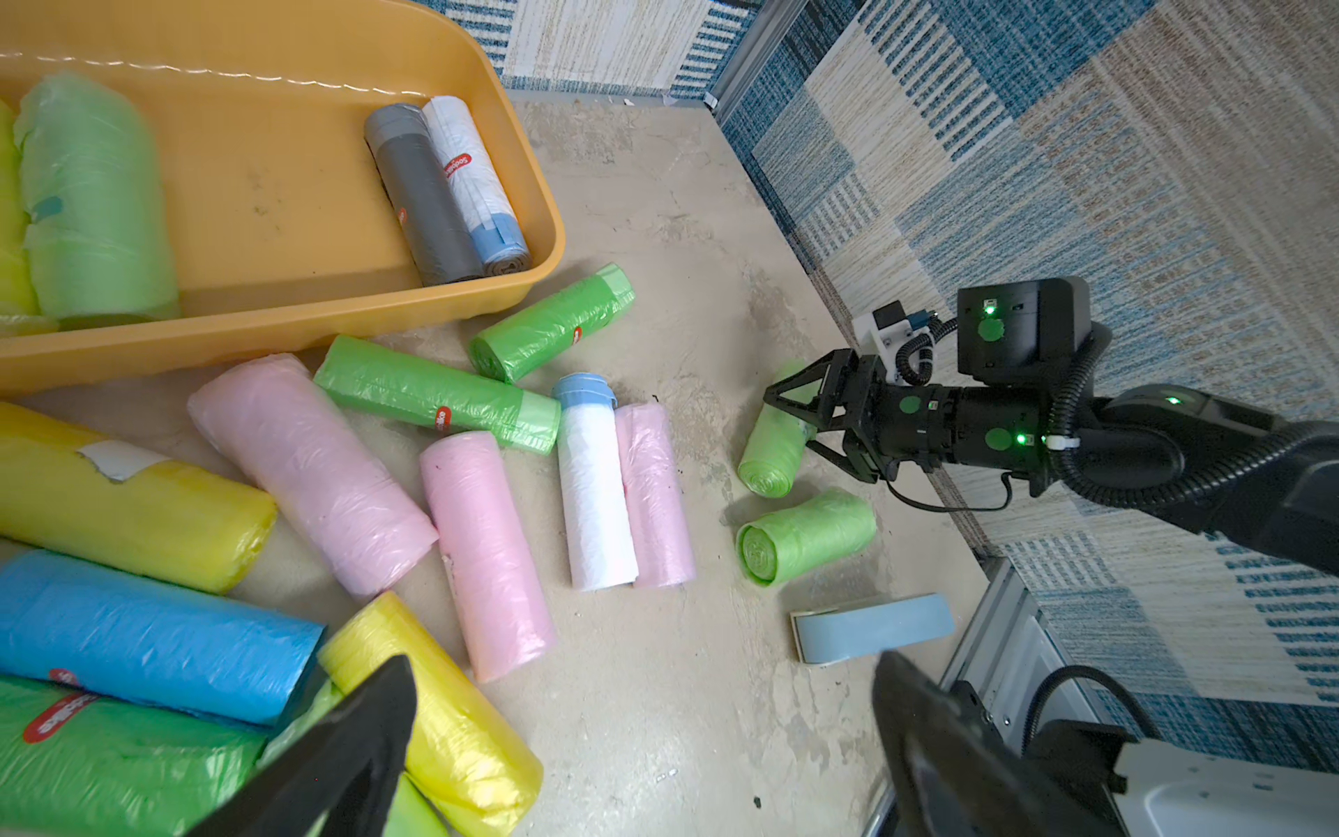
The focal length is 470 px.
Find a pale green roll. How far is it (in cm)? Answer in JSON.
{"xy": [797, 538], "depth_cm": 38.5}
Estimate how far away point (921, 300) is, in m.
0.588
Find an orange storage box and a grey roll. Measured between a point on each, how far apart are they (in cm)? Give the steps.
Orange storage box: pixel (258, 82), depth ≈ 34.4 cm
Grey roll: pixel (439, 239), depth ≈ 33.6 cm
Offset in the image plane ≈ 17.7 cm
Depth offset = 34.4 - 33.6 = 0.8 cm
Total distance = sqrt(offset in the image plane^2 + depth offset^2) = sqrt(17.7^2 + 0.8^2) = 17.7 cm
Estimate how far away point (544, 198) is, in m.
0.356
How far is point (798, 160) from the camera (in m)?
0.644
